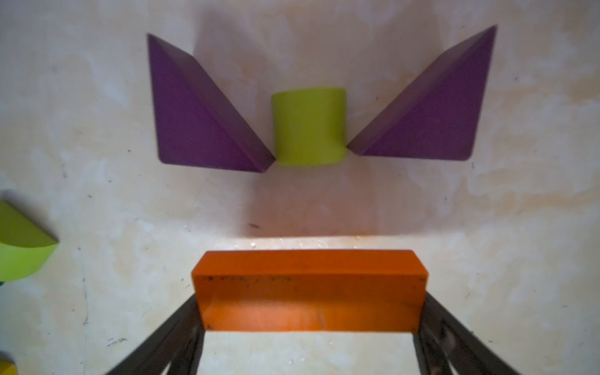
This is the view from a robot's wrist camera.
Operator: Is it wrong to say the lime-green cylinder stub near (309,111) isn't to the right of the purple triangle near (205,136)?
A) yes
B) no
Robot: A
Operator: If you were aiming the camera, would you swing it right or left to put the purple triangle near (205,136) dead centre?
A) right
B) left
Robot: B
